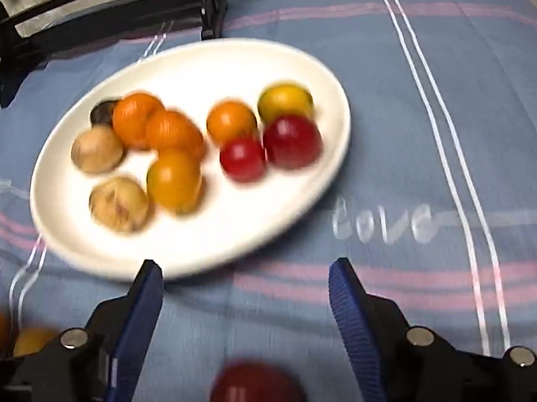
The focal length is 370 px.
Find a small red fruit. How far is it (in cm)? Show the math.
Pixel: (241, 158)
Edges: (238, 138), (247, 182)
Size in pixels = √((247 - 238)² + (182 - 138)²) = 45 px
Real size ≈ 3.0 cm
Depth = focal length · real size / size in pixels = 370 · 3.0 / 45 = 24.7 cm
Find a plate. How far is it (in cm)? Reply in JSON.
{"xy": [238, 217], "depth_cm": 23.5}
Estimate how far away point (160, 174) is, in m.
0.231
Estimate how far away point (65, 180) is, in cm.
28.4
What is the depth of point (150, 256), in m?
0.228
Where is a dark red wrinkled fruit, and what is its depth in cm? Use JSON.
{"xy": [254, 399], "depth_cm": 13.2}
